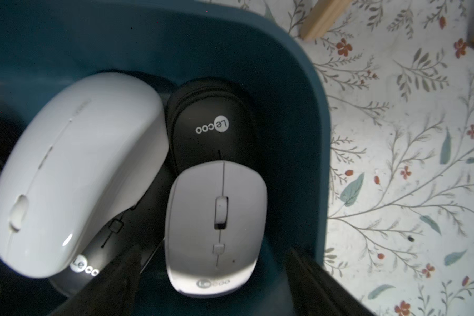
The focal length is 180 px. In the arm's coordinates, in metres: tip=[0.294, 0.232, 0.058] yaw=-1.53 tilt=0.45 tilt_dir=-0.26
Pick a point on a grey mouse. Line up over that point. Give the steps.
Grey mouse: at (216, 218)
Spot straight below the gripper: (216, 255)
Gap right in the image ~ 0.000 m
Gap up in the image ~ 0.020 m
Image right, in the arm's axes = (cos(yaw), sin(yaw)) = (cos(-1.53), sin(-1.53)) = (0.041, -0.999)
Image up, in the arm's axes = (-sin(yaw), cos(yaw)) = (0.999, 0.041)
Move = gap right * image right + gap up * image up = 0.000 * (0.041, -0.999) + 0.020 * (0.999, 0.041) = (0.020, 0.001) m
Goal = tip + move = (0.294, 0.232) + (0.020, 0.001) = (0.314, 0.233) m
Distance to move = sqrt(0.020**2 + 0.001**2) = 0.02002 m
Lined up already (within 0.02 m)? 0.02002 >= 0.02, so no
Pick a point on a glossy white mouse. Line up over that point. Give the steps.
Glossy white mouse: at (74, 169)
Spot straight below the gripper: (216, 255)
Gap right in the image ~ -0.065 m
Gap up in the image ~ 0.045 m
Image right, in the arm's axes = (cos(yaw), sin(yaw)) = (cos(-1.53), sin(-1.53)) = (0.041, -0.999)
Image up, in the arm's axes = (-sin(yaw), cos(yaw)) = (0.999, 0.041)
Move = gap right * image right + gap up * image up = -0.065 * (0.041, -0.999) + 0.045 * (0.999, 0.041) = (0.042, 0.067) m
Goal = tip + move = (0.294, 0.232) + (0.042, 0.067) = (0.336, 0.299) m
Distance to move = sqrt(0.042**2 + 0.067**2) = 0.079 m
Lined up already (within 0.02 m)? 0.079 >= 0.02, so no
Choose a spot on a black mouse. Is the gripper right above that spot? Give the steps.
Black mouse: at (123, 238)
Spot straight below the gripper: (216, 255)
Gap right in the image ~ -0.053 m
Gap up in the image ~ 0.004 m
Image right, in the arm's axes = (cos(yaw), sin(yaw)) = (cos(-1.53), sin(-1.53)) = (0.041, -0.999)
Image up, in the arm's axes = (-sin(yaw), cos(yaw)) = (0.999, 0.041)
Move = gap right * image right + gap up * image up = -0.053 * (0.041, -0.999) + 0.004 * (0.999, 0.041) = (0.002, 0.053) m
Goal = tip + move = (0.294, 0.232) + (0.002, 0.053) = (0.296, 0.285) m
Distance to move = sqrt(0.002**2 + 0.053**2) = 0.053 m
Lined up (within 0.02 m)? 0.053 >= 0.02, so no
